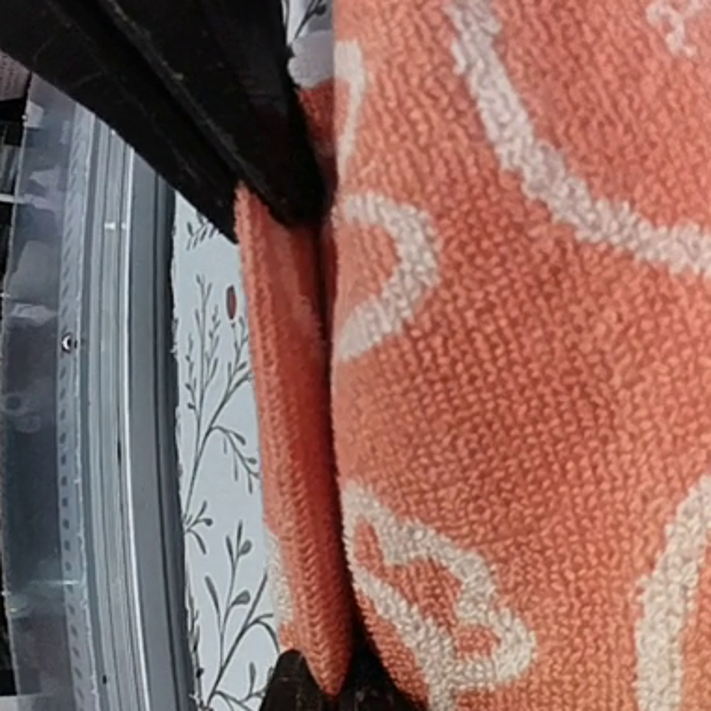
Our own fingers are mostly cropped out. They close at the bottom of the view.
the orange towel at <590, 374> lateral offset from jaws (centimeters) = right 2.5
